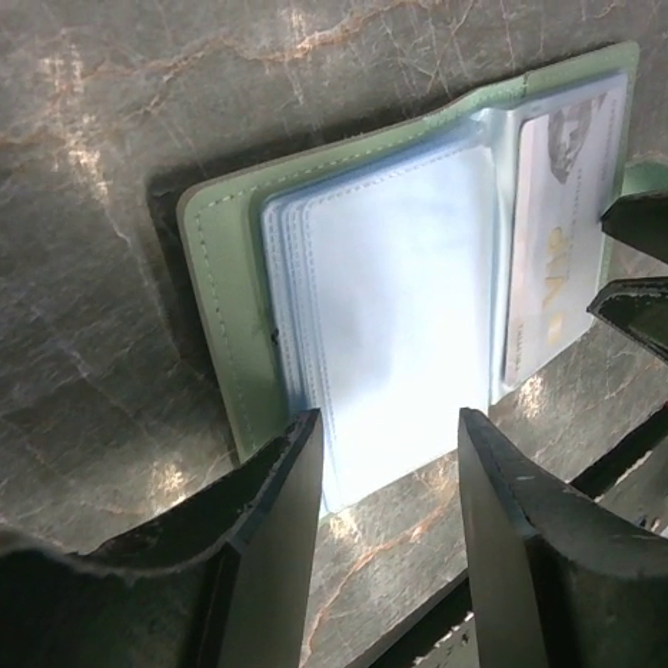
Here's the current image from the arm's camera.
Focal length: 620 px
Prompt: If air were blown at the whitish-grey VIP card located at (571, 136) from the photo's middle outward, which way would the whitish-grey VIP card located at (571, 136) be pushed, right or left?
Response: Right.

Prompt: Turned upside down by a half turn, would the image show the whitish-grey VIP card located at (571, 136) in its left half?
Response: Yes.

